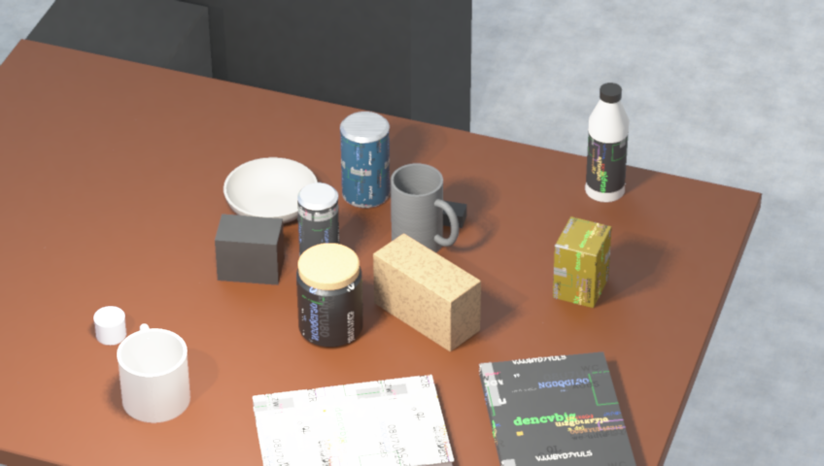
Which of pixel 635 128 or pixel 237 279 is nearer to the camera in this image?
pixel 237 279

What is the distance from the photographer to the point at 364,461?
3118mm

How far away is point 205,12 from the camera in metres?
4.351

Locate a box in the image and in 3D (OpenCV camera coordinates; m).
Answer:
(581, 262), at (0.219, 0.038, 3.313)

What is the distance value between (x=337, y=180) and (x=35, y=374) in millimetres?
541

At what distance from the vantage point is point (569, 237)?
3.325 meters

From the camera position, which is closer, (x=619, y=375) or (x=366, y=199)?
(x=619, y=375)

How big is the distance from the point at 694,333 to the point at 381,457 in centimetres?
46.9

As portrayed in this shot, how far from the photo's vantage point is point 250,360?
10.766 ft

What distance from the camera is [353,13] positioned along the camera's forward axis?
4.380 m

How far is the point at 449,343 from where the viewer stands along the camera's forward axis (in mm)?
3284

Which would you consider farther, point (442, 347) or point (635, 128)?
point (635, 128)

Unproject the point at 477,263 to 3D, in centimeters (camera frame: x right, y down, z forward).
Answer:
(8.7, 4.1, 342.4)

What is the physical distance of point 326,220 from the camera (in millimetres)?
3324

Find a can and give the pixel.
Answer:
[364,159]

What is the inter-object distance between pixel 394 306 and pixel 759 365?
127.5cm

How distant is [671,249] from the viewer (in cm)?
344.4

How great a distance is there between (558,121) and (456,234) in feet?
5.274

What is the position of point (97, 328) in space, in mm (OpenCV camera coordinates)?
(-403, 123, 3295)
